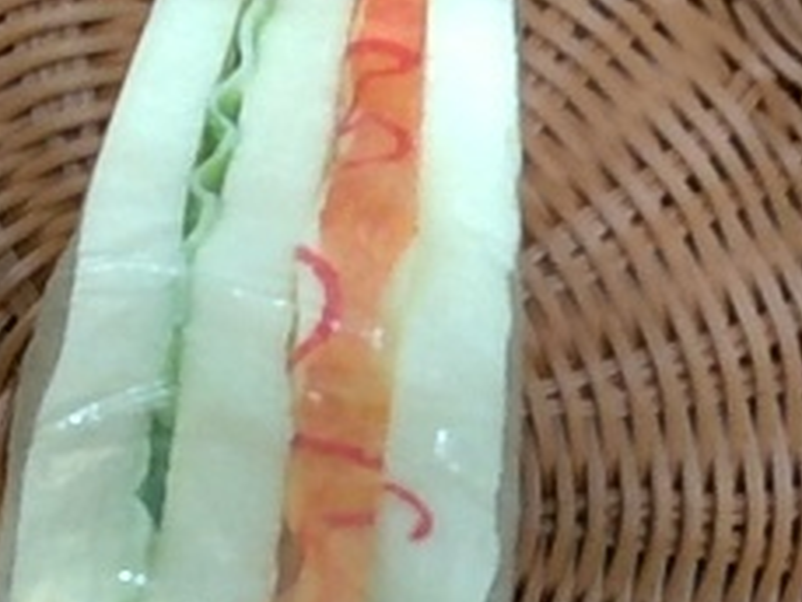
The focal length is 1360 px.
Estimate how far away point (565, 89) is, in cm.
20.7
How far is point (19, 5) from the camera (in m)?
0.211
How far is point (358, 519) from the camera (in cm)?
13.5
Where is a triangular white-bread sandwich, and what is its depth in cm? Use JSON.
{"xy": [246, 600], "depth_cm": 13.1}
